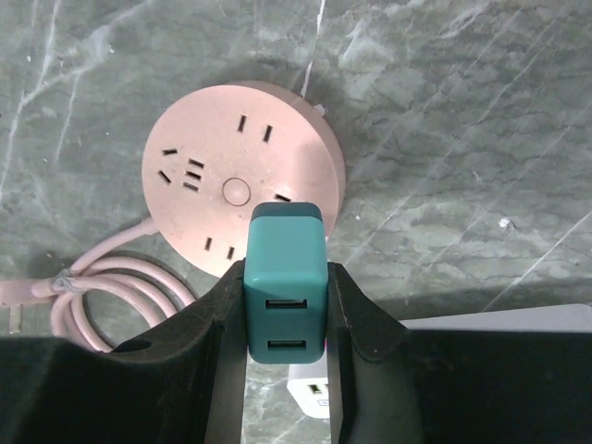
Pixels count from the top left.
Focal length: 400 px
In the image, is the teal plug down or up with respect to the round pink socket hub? down
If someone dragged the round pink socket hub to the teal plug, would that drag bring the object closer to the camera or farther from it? closer
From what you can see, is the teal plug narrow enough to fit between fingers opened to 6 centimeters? yes
